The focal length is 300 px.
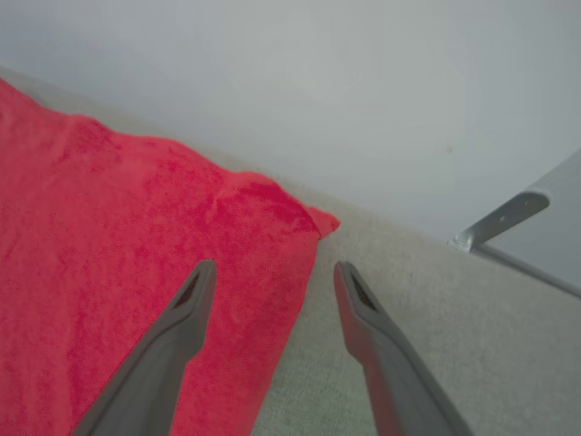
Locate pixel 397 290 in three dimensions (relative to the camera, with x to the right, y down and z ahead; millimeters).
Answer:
(72, 49, 201)

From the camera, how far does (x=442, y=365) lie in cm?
17.3

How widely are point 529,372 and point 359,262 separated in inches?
4.66

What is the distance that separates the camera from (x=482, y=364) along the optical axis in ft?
0.58

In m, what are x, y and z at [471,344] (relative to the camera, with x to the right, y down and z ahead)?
(0.112, 0.078, 0.183)

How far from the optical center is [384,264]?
21.5 cm

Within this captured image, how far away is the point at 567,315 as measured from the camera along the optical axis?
0.20m

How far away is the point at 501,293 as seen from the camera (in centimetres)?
20.7

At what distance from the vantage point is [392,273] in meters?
0.21

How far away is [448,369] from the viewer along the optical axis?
0.565 ft

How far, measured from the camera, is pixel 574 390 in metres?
0.17

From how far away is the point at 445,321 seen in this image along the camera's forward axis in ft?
0.63

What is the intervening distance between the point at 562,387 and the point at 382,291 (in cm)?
11.6

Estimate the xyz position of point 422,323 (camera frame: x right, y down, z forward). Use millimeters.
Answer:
(84, 67, 189)
